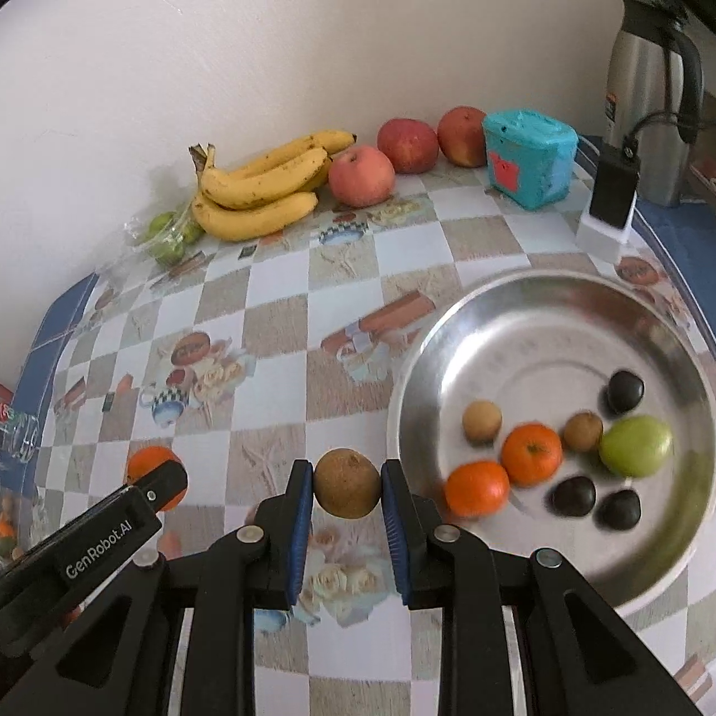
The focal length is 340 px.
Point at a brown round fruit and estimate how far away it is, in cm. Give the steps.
Location: (347, 482)
Edges: (347, 448), (347, 519)
Size in the image = 519 - 448 = 71 px
Real size ≈ 2.6 cm
Depth = focal length × real size / size in the image = 340 × 2.6 / 71 = 12.5 cm
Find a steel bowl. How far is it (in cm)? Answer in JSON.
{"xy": [556, 301], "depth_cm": 21.4}
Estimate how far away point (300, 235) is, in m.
0.351
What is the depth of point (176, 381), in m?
0.314
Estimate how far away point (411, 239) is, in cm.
29.8
